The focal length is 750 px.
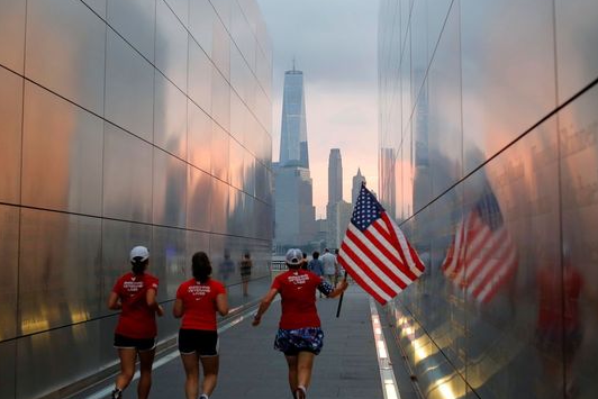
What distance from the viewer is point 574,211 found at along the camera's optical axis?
321 cm

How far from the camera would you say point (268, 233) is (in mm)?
31927

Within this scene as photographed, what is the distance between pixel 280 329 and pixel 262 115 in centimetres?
2252

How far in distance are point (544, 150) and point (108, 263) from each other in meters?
8.64

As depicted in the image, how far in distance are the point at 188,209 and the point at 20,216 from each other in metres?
8.00

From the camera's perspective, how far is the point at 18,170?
829 centimetres

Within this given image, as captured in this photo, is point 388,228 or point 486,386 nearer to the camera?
point 486,386

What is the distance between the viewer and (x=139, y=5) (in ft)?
42.1

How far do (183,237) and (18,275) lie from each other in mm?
7622

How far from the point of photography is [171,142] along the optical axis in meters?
14.9

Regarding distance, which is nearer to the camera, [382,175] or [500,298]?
[500,298]

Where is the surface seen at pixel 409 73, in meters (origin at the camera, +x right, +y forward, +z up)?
(1.97, 13.32, 2.24)

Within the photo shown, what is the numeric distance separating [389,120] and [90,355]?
46.3ft

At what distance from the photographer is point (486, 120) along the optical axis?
5358mm

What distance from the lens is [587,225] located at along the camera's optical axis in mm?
3047

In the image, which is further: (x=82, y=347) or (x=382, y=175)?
(x=382, y=175)

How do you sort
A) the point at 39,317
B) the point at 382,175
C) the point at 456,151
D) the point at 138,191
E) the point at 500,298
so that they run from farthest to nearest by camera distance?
the point at 382,175, the point at 138,191, the point at 39,317, the point at 456,151, the point at 500,298

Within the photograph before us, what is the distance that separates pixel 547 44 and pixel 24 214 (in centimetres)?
653

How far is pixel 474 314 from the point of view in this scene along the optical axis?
5.86 m

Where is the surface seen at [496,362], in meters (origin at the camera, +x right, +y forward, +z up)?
(1.30, 4.92, -1.07)

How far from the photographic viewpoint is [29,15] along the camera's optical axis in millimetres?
8550

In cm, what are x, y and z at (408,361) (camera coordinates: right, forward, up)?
(173, 1179, -255)

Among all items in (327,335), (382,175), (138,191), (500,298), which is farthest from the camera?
(382,175)
